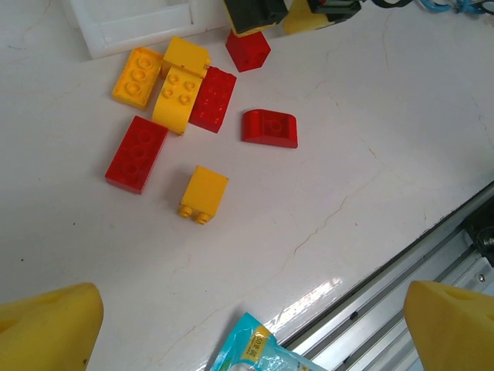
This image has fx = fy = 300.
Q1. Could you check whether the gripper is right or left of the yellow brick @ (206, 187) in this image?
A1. right

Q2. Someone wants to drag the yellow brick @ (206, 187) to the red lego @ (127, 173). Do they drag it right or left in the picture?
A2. left

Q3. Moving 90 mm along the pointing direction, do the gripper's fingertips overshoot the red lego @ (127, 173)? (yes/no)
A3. no

